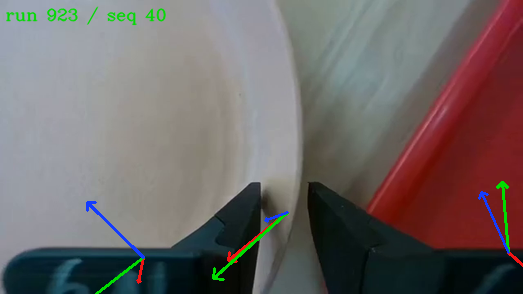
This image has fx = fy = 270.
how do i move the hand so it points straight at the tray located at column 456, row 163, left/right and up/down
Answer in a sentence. In the plane perpendicular to the gripper's axis, the tool must move to align with the tray located at column 456, row 163 by 3.0 inches to the right and 0.4 inches up.
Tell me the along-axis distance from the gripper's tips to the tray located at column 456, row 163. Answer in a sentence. Looking down the gripper's axis, the fingertips are behind the tray located at column 456, row 163 by 0.5 inches.
